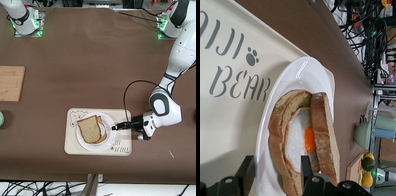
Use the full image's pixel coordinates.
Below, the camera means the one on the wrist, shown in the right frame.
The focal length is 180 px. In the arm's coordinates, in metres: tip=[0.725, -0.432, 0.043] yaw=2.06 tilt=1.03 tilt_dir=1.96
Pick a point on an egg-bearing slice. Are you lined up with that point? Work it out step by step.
Egg-bearing slice: at (283, 138)
Spot straight below the gripper: (262, 160)
Offset right in the image ≈ 0.025 m
Offset up in the image ≈ 0.016 m
Image right, in the arm's axes = (cos(yaw), sin(yaw)) = (cos(2.06), sin(2.06)) = (-0.470, 0.883)
Image up, in the arm's axes = (-sin(yaw), cos(yaw)) = (-0.883, -0.470)
Move = offset right × image right + offset up × image up = 0.025 × (-0.470, 0.883) + 0.016 × (-0.883, -0.470) = (-0.026, 0.015) m
Target = tip + move = (0.725, -0.432) + (-0.026, 0.015) = (0.699, -0.417) m
Length of the move = √((-0.026)² + 0.015²) = 0.030 m
Lined up (within 0.02 m)? 0.030 ≥ 0.02, so no
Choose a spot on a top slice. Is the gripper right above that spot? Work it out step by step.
Top slice: at (325, 133)
Spot straight below the gripper: (262, 160)
Offset right in the image ≈ 0.066 m
Offset up in the image ≈ 0.014 m
Image right, in the arm's axes = (cos(yaw), sin(yaw)) = (cos(2.06), sin(2.06)) = (-0.470, 0.883)
Image up, in the arm's axes = (-sin(yaw), cos(yaw)) = (-0.883, -0.470)
Move = offset right × image right + offset up × image up = 0.066 × (-0.470, 0.883) + 0.014 × (-0.883, -0.470) = (-0.043, 0.052) m
Target = tip + move = (0.725, -0.432) + (-0.043, 0.052) = (0.682, -0.380) m
Length of the move = √((-0.043)² + 0.052²) = 0.067 m
Lined up (within 0.02 m)? 0.067 ≥ 0.02, so no
